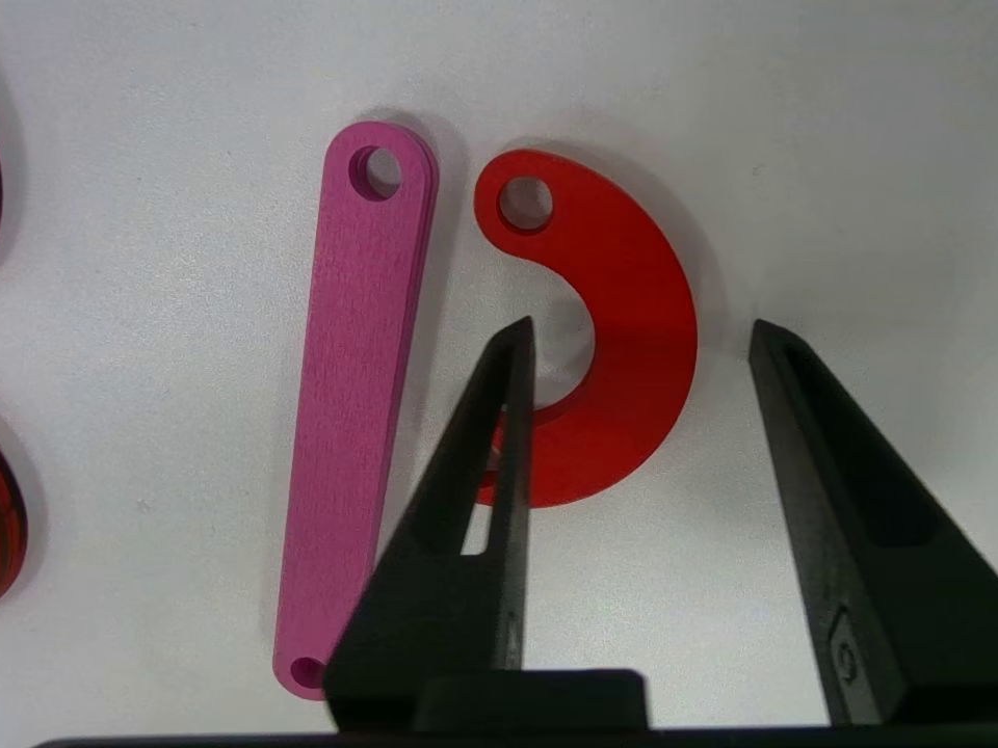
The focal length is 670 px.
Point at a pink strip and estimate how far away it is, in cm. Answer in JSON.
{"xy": [353, 416], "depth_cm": 13.0}
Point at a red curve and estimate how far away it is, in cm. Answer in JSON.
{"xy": [612, 332], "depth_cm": 12.3}
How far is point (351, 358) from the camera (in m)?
0.126
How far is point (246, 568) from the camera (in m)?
0.151
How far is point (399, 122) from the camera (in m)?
0.119
